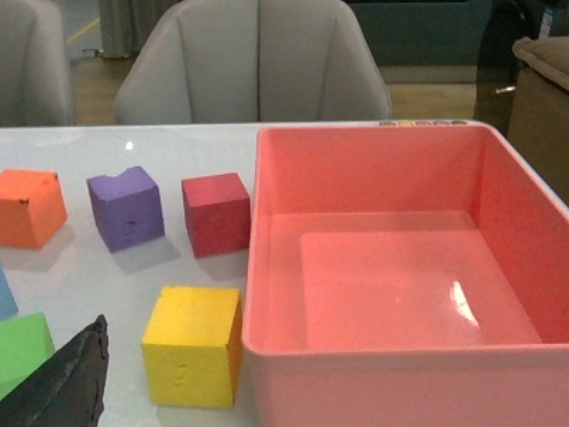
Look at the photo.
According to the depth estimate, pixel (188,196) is 54.6 cm from the camera.
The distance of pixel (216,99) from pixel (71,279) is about 55.9 cm.
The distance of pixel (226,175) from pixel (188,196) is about 5.4 cm.
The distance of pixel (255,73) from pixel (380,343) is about 68.0 cm.
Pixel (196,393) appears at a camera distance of 40.0 cm.
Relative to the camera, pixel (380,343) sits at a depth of 46.5 cm.
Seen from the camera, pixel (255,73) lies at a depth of 102.4 cm.
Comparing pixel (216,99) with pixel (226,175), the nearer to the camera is pixel (226,175).
